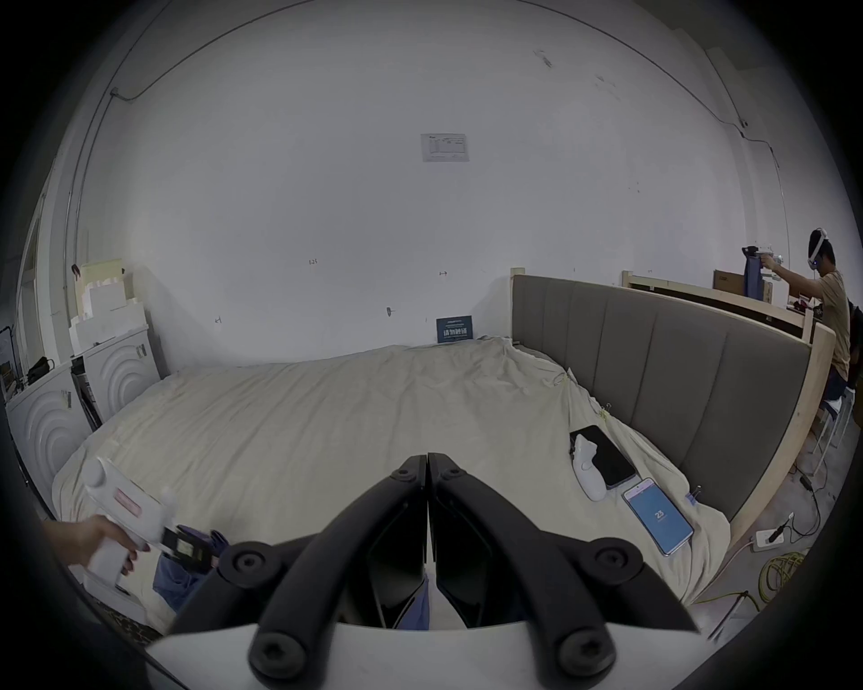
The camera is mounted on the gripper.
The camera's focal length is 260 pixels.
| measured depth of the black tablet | 35.8 centimeters |
